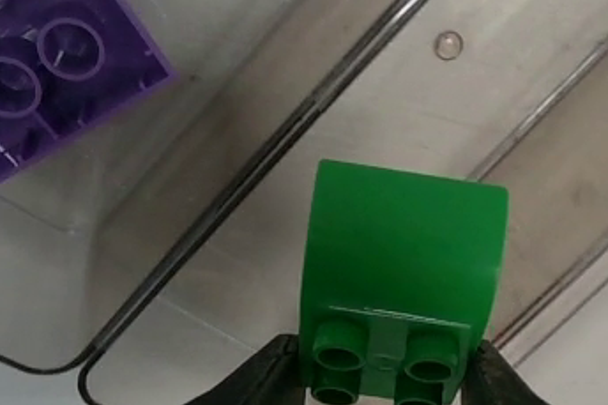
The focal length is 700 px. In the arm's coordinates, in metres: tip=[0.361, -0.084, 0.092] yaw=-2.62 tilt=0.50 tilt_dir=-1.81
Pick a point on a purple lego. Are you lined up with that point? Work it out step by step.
Purple lego: at (45, 61)
Where the gripper would land: (382, 353)
Offset right in the image ≈ -0.057 m
Offset up in the image ≈ 0.056 m
Image right, in the arm's axes = (cos(yaw), sin(yaw)) = (cos(-2.62), sin(-2.62)) = (-0.867, -0.498)
Image up, in the arm's axes = (-sin(yaw), cos(yaw)) = (0.498, -0.867)
Move = offset right × image right + offset up × image up = -0.057 × (-0.867, -0.498) + 0.056 × (0.498, -0.867) = (0.077, -0.020) m
Target = tip + move = (0.361, -0.084) + (0.077, -0.020) = (0.438, -0.104) m
Length of the move = √(0.077² + (-0.020)²) = 0.080 m
Lined up (within 0.02 m)? 0.080 ≥ 0.02, so no
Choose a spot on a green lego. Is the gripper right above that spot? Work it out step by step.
Green lego: at (403, 260)
Where the gripper would land: (382, 353)
Offset right in the image ≈ -0.004 m
Offset up in the image ≈ 0.037 m
Image right, in the arm's axes = (cos(yaw), sin(yaw)) = (cos(-2.62), sin(-2.62)) = (-0.867, -0.498)
Image up, in the arm's axes = (-sin(yaw), cos(yaw)) = (0.498, -0.867)
Move = offset right × image right + offset up × image up = -0.004 × (-0.867, -0.498) + 0.037 × (0.498, -0.867) = (0.022, -0.030) m
Target = tip + move = (0.361, -0.084) + (0.022, -0.030) = (0.383, -0.114) m
Length of the move = √(0.022² + (-0.030)²) = 0.037 m
Lined up (within 0.02 m)? 0.037 ≥ 0.02, so no
